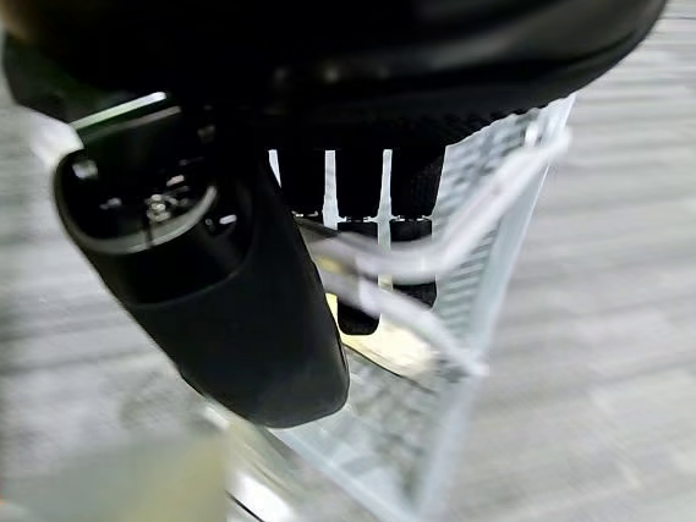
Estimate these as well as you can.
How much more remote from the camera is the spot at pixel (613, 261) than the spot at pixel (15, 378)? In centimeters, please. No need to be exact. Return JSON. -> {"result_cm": 23}
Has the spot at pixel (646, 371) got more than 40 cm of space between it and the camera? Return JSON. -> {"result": true}
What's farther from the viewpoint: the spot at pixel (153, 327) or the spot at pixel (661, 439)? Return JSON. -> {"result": "spot at pixel (661, 439)"}
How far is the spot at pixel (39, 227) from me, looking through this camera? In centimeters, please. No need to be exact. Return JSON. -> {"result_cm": 63}
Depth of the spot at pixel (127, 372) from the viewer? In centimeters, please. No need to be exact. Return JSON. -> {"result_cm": 57}
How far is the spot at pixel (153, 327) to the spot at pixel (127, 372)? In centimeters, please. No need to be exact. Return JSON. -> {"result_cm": 63}
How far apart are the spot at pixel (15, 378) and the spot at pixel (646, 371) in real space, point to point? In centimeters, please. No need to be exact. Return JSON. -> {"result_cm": 107}
